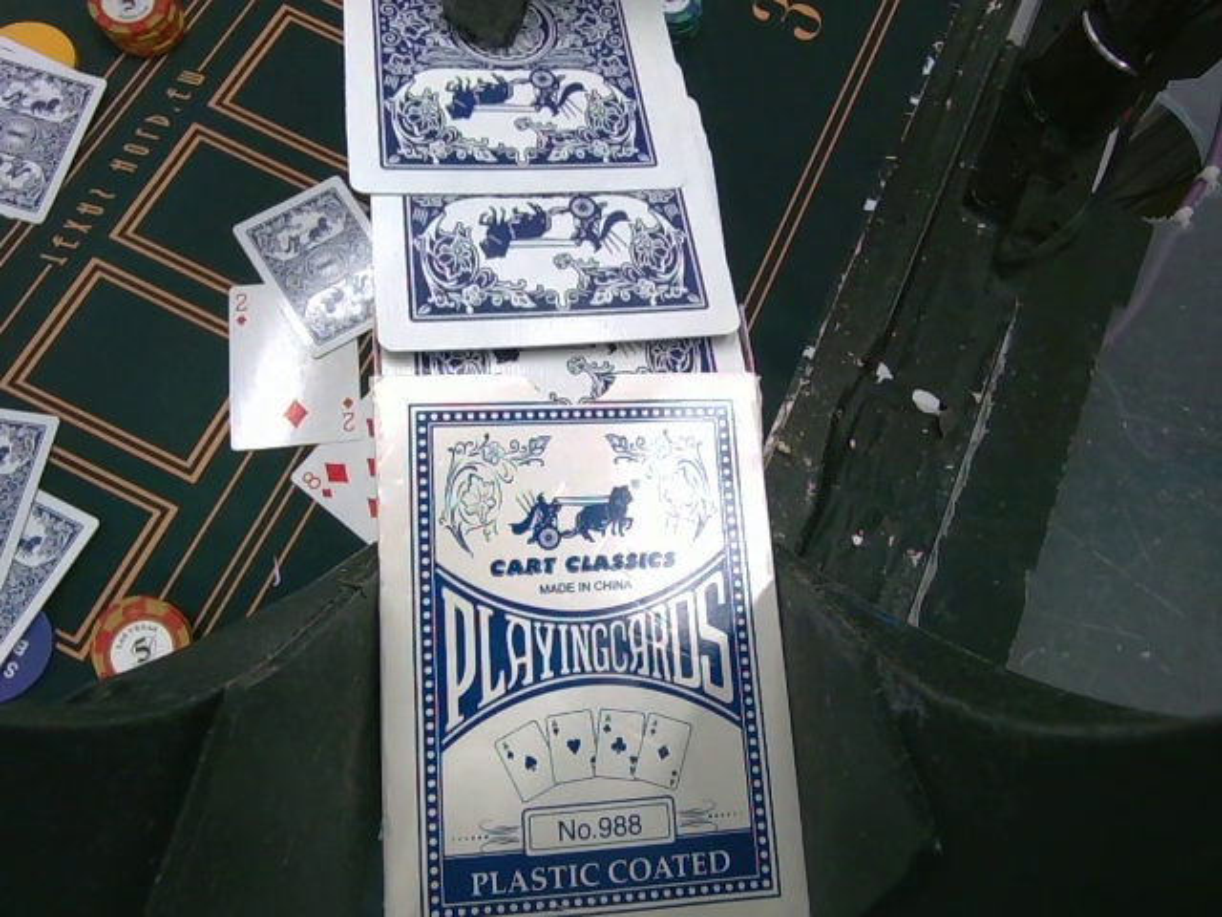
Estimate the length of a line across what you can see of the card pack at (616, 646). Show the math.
Physical size ≈ 6.2 cm
Endpoints: (383, 649), (782, 644)
Size in the image = √((782 - 383)² + (649 - 644)²) = 399 px
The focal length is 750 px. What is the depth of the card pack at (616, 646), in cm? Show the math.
Distance = focal length · physical size / size in the image = 750 · 6.2 / 399 = 11.7 cm
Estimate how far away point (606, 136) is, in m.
0.144
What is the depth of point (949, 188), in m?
0.452
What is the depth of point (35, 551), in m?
0.341
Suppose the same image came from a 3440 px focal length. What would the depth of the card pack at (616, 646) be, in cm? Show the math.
Distance = focal length · physical size / size in the image = 3440 · 6.2 / 399 = 53.5 cm
